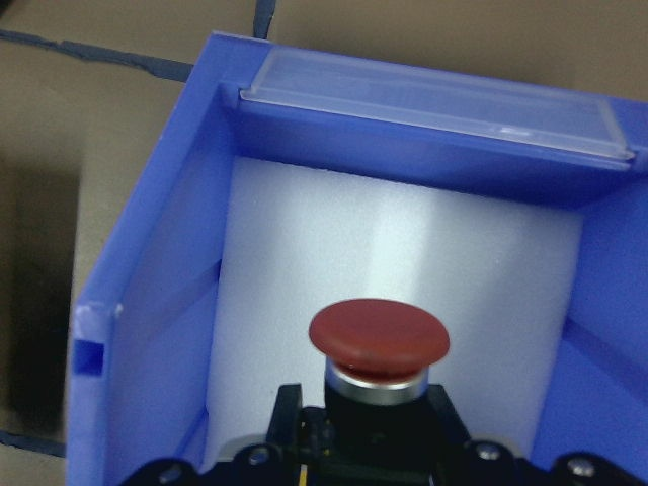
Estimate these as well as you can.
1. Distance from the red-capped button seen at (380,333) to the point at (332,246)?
Best guess: 3.9 inches.
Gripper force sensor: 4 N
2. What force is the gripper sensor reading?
The gripper force sensor reads 4 N.
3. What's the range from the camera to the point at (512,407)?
9.5 inches or so.
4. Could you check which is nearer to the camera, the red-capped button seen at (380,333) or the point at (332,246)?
The red-capped button seen at (380,333) is nearer.
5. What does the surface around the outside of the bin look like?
Brown, with dark strips across it
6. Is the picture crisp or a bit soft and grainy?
A bit soft and grainy
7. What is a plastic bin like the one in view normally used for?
It is normally used for storing and sorting small items or parts.
